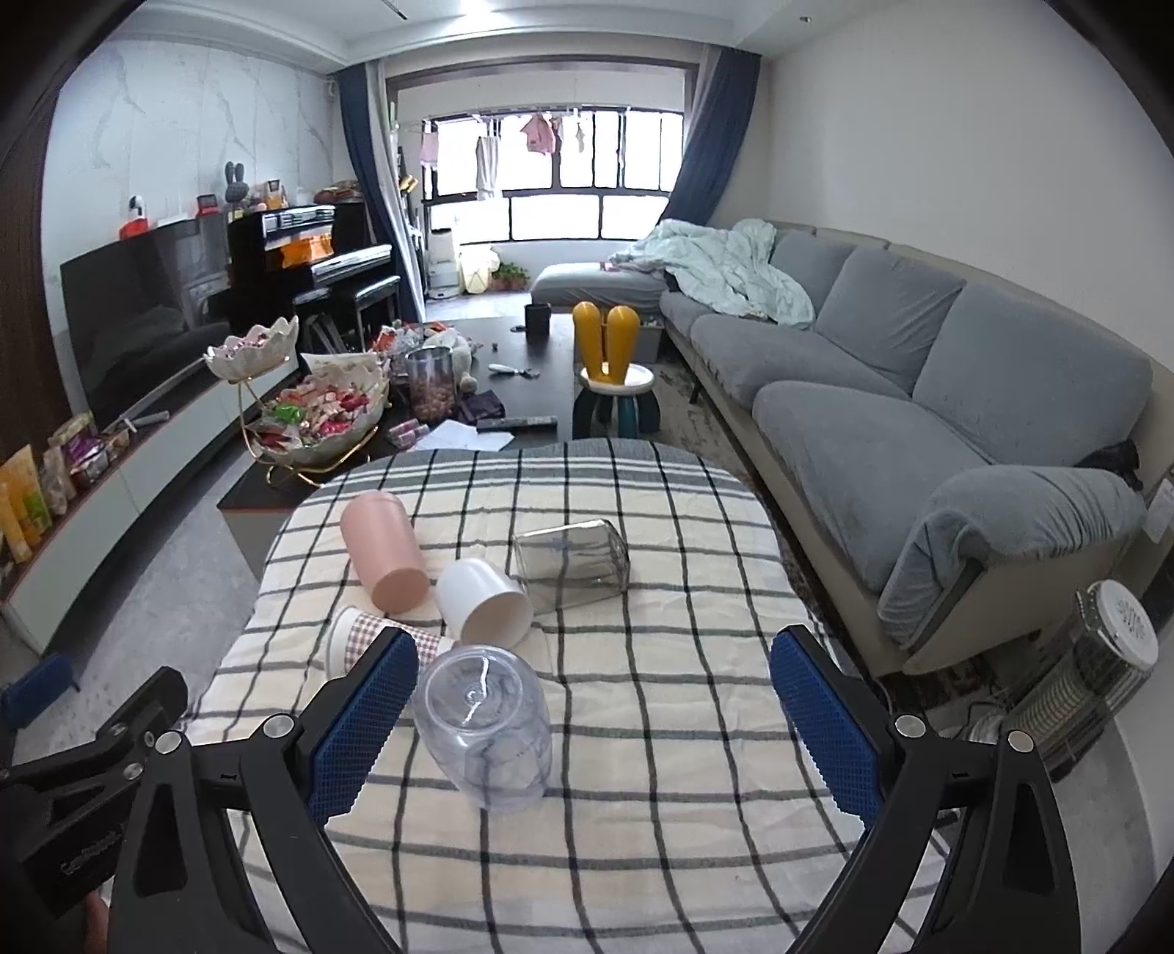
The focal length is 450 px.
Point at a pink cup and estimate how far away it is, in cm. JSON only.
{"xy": [376, 528], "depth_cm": 38.8}
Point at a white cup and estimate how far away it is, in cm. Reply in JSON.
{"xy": [483, 604], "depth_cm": 32.4}
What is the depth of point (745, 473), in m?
1.495
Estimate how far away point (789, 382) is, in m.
1.124
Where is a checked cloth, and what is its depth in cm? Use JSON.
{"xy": [687, 823], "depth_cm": 24.5}
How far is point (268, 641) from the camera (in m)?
0.340
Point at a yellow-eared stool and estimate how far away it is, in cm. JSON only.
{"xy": [637, 412], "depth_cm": 162.6}
